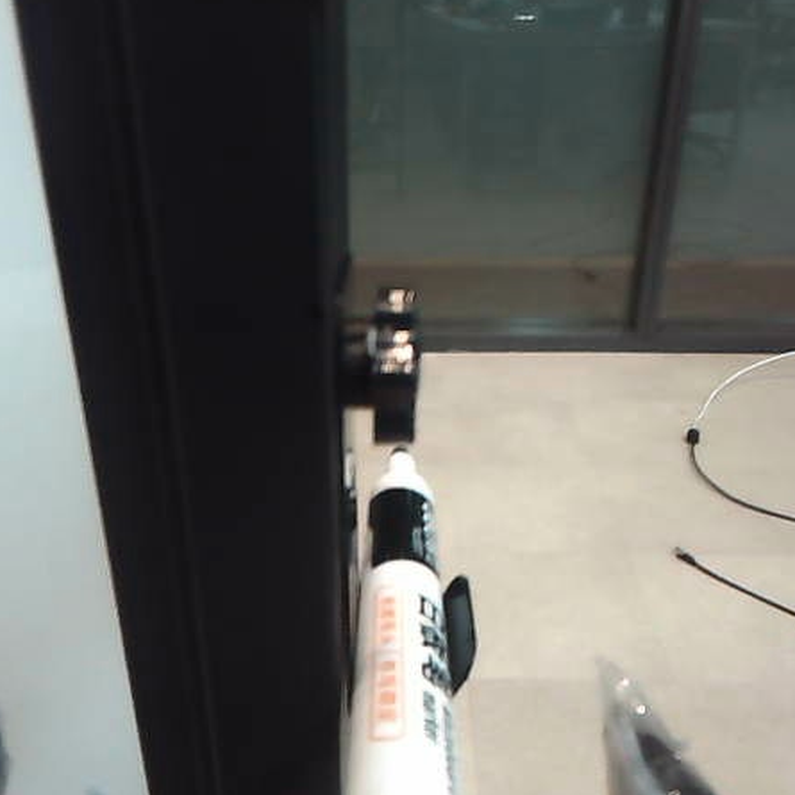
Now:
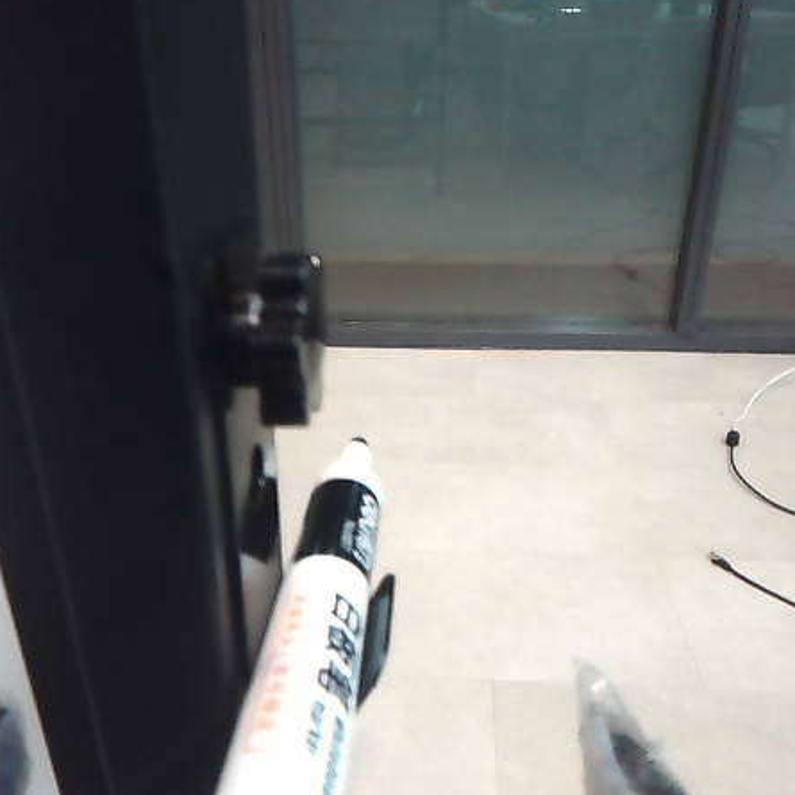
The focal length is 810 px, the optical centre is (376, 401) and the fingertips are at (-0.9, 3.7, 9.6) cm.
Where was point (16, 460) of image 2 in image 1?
[151, 474]
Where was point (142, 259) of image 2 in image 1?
[295, 300]
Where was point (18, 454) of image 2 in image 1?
[154, 469]
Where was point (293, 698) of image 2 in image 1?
[406, 690]
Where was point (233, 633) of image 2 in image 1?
[344, 632]
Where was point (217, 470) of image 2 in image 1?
[339, 483]
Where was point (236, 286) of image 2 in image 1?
[349, 319]
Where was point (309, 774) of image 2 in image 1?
[435, 759]
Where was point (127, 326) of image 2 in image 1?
[276, 357]
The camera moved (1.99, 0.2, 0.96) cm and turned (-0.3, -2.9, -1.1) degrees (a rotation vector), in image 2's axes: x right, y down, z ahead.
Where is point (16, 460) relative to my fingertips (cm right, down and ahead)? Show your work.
Match in image 1: (151, 474)
Lens distortion: small
Without the rotation = (151, 474) rotated by (0.3, 2.9, 1.1) degrees = (193, 465)
Disparity in x = 193 - 16 = 177 px
Pixels from centre = 193 - 376 = -183 px
Depth = (focal length · move right - pixels from centre · move ahead) / disparity = (810 · 1.99 - (-183) · 0.96) / 177 = (1611.9 - (-175.68)) / 177 = 1787.58 / 177 = 10.1 cm
Right of the camera = (x - centre x) · depth / focal length = (16 - 376) · 10.1 / 810 = -4.5 cm
Down from the camera = (y - centre y) · depth / focal length = (460 - 401) · 10.1 / 810 = 0.7 cm
Offset = (right, down, depth) - fingertips = (-4.5, 0.7, 10.1) - (-0.9, 3.7, 9.6) = (-3.6, -3.0, 0.5) cm
Between the fingers? no
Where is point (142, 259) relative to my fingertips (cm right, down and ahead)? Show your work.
Match in image 1: (295, 300)
Lens distortion: small
Without the rotation = (295, 300) rotated by (0.3, 2.9, 1.1) degrees = (338, 295)
Disparity in x = 338 - 142 = 196 px
Pixels from centre = 338 - 376 = -38 px
Depth = (focal length · move right - pixels from centre · move ahead) / disparity = (810 · 1.99 - (-38) · 0.96) / 196 = (1611.9 - (-36.48)) / 196 = 1648.38 / 196 = 8.4 cm
Right of the camera = (x - centre x) · depth / focal length = (142 - 376) · 8.4 / 810 = -2.4 cm
Down from the camera = (y - centre y) · depth / focal length = (259 - 401) · 8.4 / 810 = -1.5 cm
Offset = (right, down, depth) - fingertips = (-2.4, -1.5, 8.4) - (-0.9, 3.7, 9.6) = (-1.5, -5.2, -1.2) cm
Between the fingers? no
